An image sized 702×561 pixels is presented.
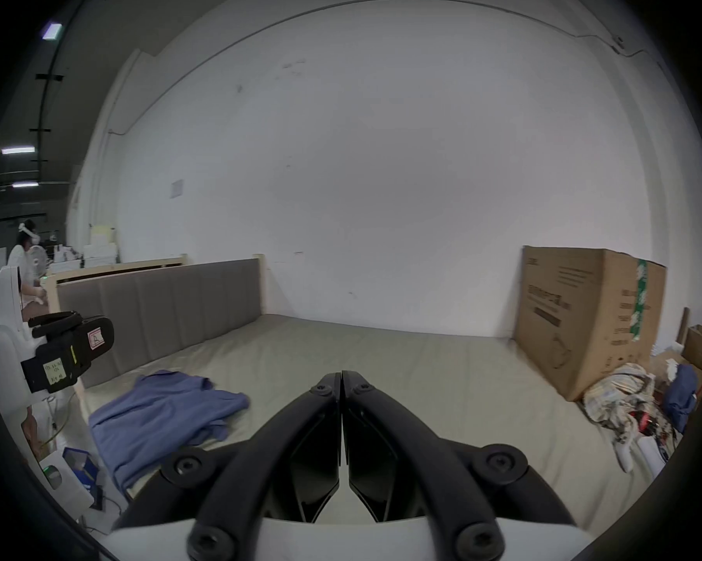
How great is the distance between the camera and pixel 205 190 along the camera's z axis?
1.419 meters

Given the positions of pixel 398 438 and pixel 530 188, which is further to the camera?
pixel 530 188

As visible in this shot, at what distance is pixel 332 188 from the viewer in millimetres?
1152

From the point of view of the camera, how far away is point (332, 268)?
48.00 inches

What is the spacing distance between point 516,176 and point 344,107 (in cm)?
104.2

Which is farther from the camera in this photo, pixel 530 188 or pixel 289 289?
pixel 289 289

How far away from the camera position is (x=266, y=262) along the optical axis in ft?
4.374

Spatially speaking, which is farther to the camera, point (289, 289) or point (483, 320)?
point (289, 289)

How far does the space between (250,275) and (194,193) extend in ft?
3.418

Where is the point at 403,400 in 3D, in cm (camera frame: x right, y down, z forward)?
(15.2, 34.8, 56.8)

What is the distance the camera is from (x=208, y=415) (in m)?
0.394

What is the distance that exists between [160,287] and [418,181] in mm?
1268

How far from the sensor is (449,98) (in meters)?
0.885

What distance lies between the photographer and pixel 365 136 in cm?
105.2

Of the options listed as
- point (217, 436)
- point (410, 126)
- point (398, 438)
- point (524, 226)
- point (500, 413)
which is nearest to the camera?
point (398, 438)

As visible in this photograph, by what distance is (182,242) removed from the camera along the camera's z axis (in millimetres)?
1562

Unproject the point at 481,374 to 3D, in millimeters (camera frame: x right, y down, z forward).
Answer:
(474, 343, 669)

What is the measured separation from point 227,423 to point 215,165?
175.1 cm

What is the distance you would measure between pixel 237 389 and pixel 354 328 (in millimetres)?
702

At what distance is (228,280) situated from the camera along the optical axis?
102.8cm

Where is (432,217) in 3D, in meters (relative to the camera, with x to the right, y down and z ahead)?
(0.411, -0.315, 1.035)

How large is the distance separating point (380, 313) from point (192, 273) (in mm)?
954

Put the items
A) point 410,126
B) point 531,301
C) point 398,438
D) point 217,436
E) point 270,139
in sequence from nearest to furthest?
point 398,438, point 217,436, point 531,301, point 410,126, point 270,139
